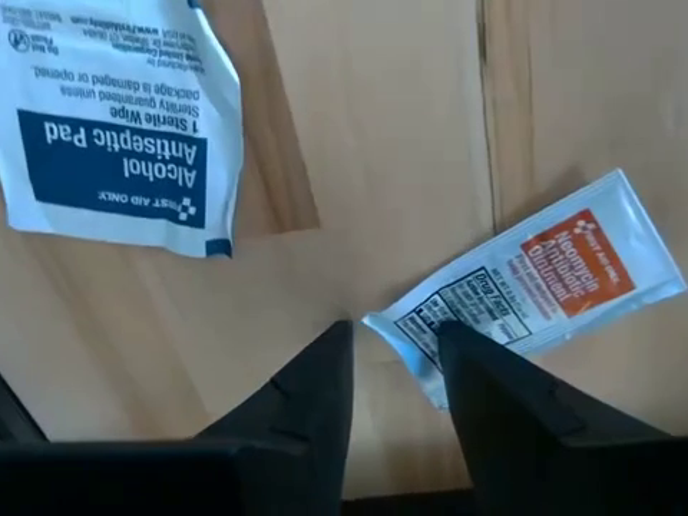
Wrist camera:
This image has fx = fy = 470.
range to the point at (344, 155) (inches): 3
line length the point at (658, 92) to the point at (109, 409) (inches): 5
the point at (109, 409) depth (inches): 5
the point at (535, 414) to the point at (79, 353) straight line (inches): 4
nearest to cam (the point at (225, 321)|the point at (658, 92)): point at (658, 92)
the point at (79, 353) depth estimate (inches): 4
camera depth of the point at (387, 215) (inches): 3
